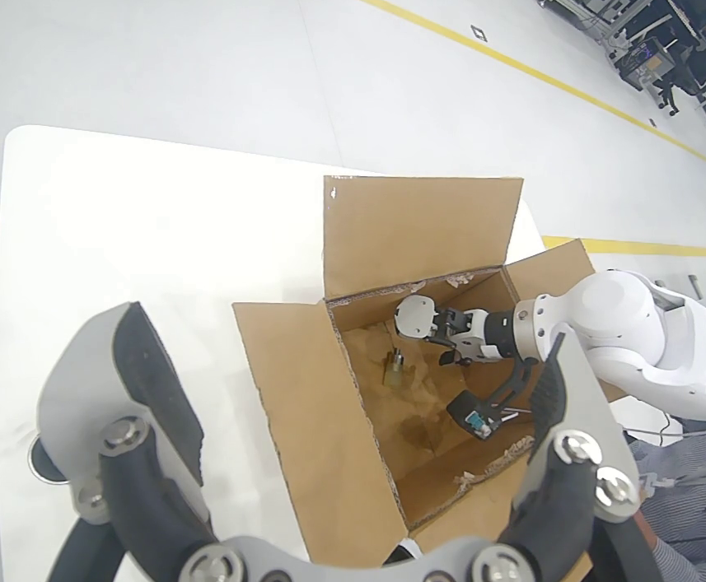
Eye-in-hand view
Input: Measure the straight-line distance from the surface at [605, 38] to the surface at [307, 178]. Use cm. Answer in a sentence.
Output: The surface at [605, 38] and the surface at [307, 178] are 574.4 centimetres apart.
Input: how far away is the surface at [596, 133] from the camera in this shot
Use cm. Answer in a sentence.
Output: The surface at [596, 133] has a depth from the camera of 337.3 centimetres.
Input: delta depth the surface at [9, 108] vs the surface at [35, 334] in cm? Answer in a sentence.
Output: In this image, the surface at [9, 108] is behind the surface at [35, 334] by roughly 69.6 centimetres.
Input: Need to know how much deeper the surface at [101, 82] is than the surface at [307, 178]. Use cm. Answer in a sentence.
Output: How much farther the surface at [101, 82] is than the surface at [307, 178] from the camera: 60.2 centimetres.
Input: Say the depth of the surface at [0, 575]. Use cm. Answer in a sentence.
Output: The distance from the camera to the surface at [0, 575] is 36.1 centimetres.
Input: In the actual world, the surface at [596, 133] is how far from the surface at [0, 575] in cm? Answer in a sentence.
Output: The surface at [0, 575] lies at a distance from the surface at [596, 133] of about 423.9 centimetres.
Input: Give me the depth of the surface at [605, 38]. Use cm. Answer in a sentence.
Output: From the viewpoint of this photo, the surface at [605, 38] is 459.2 centimetres away.
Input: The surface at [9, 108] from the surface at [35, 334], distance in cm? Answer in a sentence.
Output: The direct distance between the surface at [9, 108] and the surface at [35, 334] works out to 109.3 centimetres.
